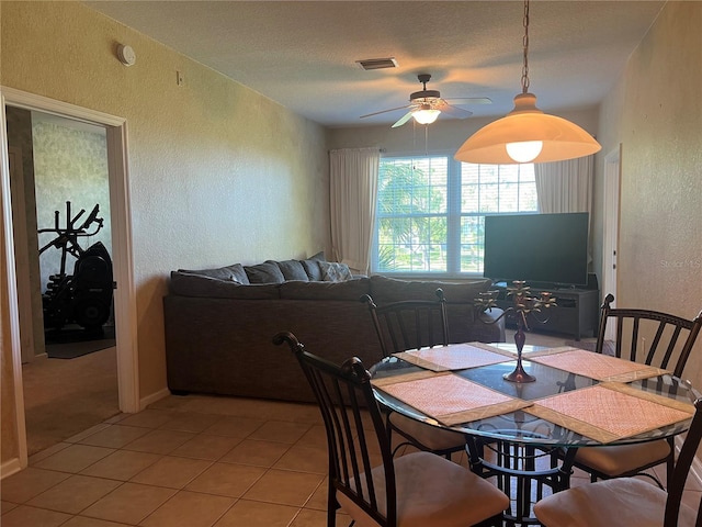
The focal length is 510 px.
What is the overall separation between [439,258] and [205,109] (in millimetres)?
3833

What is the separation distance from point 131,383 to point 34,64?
2077 millimetres

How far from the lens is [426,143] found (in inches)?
269

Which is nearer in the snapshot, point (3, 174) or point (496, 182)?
point (3, 174)

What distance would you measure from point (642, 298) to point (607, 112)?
2628 mm

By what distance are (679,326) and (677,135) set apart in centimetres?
136

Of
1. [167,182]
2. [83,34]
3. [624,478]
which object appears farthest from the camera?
[167,182]

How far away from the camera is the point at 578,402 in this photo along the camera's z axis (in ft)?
5.18

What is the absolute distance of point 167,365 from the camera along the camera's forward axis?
12.7 ft

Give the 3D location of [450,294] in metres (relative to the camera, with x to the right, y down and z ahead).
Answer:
(0.65, 0.20, 3.31)

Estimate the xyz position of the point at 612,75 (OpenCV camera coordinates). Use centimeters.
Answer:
(241, -173, 467)

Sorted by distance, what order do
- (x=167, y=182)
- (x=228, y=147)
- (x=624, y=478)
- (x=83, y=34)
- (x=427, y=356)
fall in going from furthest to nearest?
(x=228, y=147) > (x=167, y=182) > (x=83, y=34) > (x=427, y=356) > (x=624, y=478)

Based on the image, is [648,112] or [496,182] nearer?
[648,112]

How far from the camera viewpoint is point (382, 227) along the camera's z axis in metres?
7.21

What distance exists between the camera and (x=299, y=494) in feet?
7.96

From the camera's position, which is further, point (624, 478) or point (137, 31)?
point (137, 31)

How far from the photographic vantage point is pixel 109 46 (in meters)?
3.29

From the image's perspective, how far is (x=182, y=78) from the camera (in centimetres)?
400

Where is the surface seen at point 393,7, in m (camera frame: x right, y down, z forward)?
(0.26, -1.60, 3.16)

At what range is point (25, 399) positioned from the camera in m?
3.85

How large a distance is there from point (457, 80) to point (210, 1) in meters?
2.54

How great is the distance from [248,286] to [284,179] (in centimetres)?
240

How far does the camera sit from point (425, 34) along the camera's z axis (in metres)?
3.61
